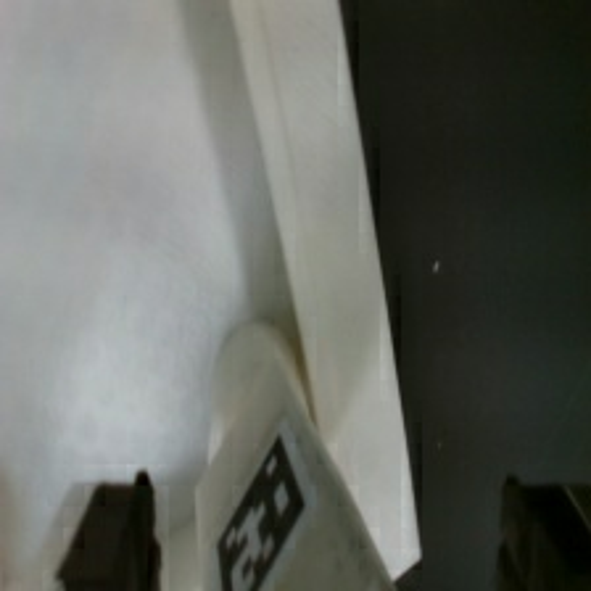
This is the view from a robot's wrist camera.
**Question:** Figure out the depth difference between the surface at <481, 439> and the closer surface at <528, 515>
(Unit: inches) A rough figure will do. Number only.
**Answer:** 4

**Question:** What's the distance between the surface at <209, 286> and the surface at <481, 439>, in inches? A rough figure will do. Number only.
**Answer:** 5

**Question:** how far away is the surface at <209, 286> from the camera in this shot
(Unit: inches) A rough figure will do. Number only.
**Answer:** 6

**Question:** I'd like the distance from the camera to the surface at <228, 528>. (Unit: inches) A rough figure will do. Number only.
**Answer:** 4

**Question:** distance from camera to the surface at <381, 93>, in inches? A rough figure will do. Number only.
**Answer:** 6

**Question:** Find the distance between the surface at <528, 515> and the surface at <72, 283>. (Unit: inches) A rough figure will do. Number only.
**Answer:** 5

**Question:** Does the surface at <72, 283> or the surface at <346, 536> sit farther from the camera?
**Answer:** surface at <72, 283>

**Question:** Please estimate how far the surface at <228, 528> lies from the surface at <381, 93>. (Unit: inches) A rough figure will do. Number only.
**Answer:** 4

